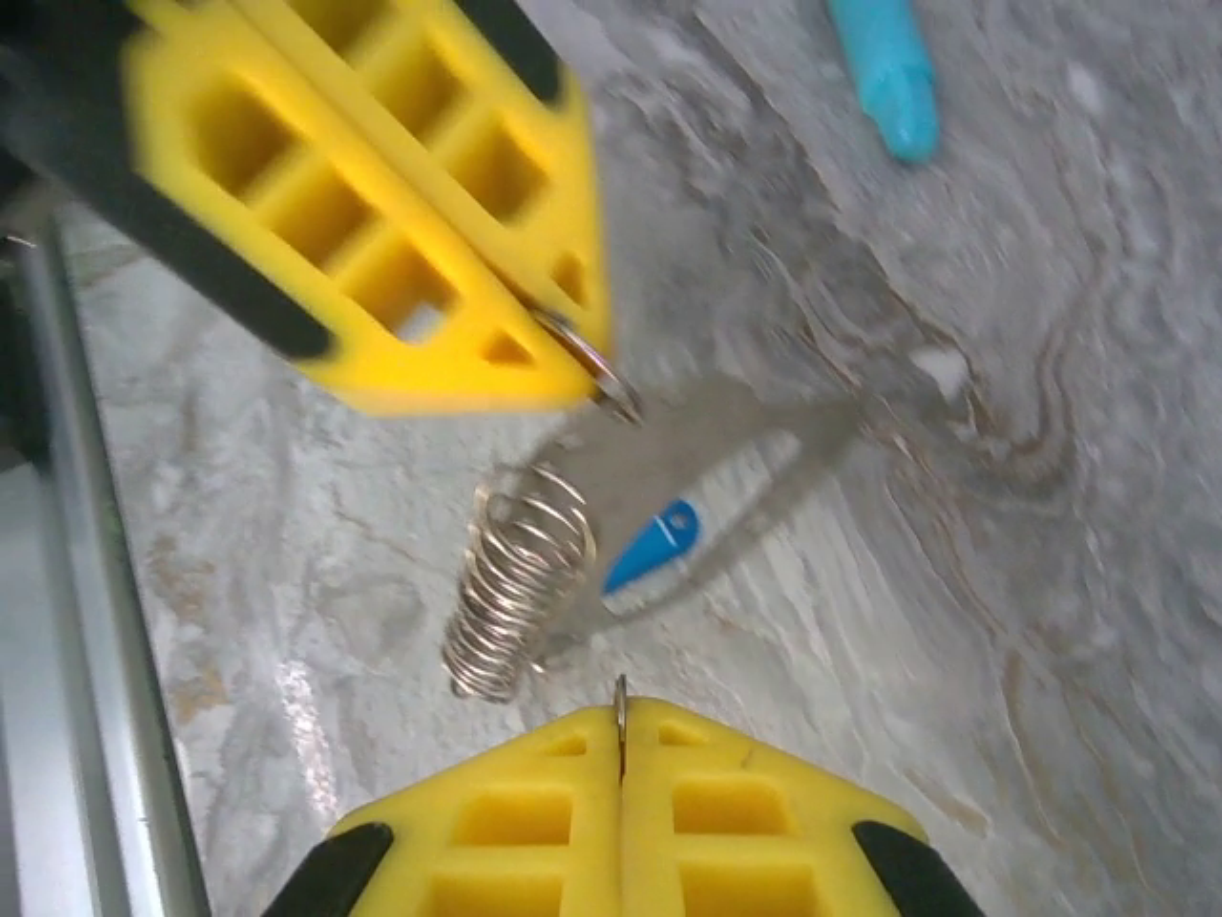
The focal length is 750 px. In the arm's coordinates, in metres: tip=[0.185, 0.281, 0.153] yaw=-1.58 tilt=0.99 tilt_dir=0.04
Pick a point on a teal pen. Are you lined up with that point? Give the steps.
Teal pen: at (881, 33)
Where the gripper would land if lowered vertically: (660, 834)
Offset right in the picture ~ 0.114 m
Offset up in the picture ~ 0.310 m
Picture right, in the arm's axes = (cos(yaw), sin(yaw)) = (cos(-1.58), sin(-1.58)) = (-0.009, -1.000)
Picture up, in the arm's axes = (-sin(yaw), cos(yaw)) = (1.000, -0.009)
Move = offset right * picture right + offset up * picture up = 0.114 * (-0.009, -1.000) + 0.310 * (1.000, -0.009) = (0.309, -0.117) m
Goal = tip + move = (0.185, 0.281) + (0.309, -0.117) = (0.494, 0.164) m
Distance to move = sqrt(0.309**2 + (-0.117)**2) = 0.330 m
Lined up (within 0.02 m)? 0.330 >= 0.02, so no
